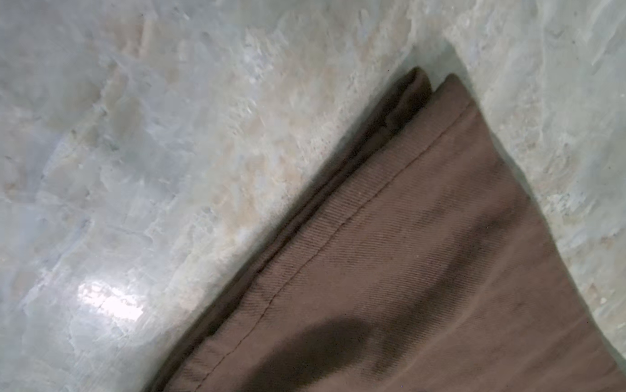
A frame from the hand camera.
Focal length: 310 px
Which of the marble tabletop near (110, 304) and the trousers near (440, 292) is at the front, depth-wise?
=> Closer: the marble tabletop
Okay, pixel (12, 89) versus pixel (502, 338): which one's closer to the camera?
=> Looks like pixel (12, 89).
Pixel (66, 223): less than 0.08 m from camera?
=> Nope
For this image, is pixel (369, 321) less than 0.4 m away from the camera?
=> Yep
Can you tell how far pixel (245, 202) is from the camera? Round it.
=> It's 0.13 m away.
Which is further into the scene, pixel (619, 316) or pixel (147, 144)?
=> Pixel (619, 316) is further.
